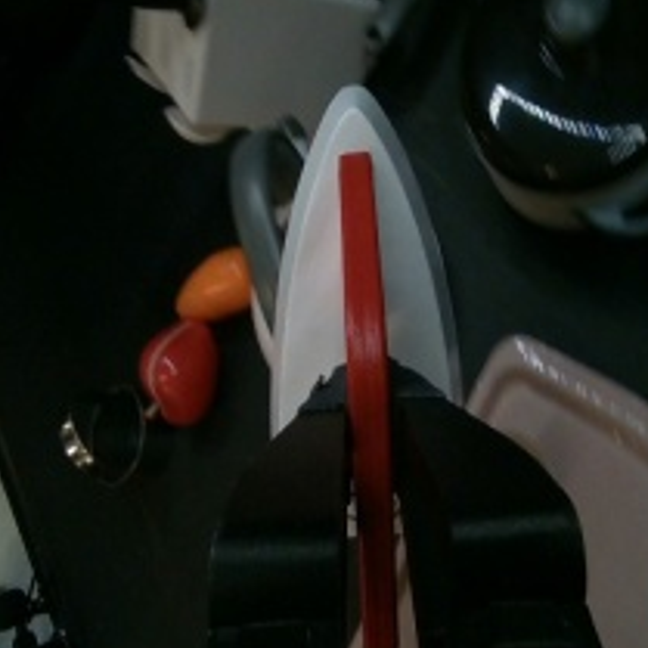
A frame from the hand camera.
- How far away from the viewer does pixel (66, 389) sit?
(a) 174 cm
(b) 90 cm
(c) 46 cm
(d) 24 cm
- c
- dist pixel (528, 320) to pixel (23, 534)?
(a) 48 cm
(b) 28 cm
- a
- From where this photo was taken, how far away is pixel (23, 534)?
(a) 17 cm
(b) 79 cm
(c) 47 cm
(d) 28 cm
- c
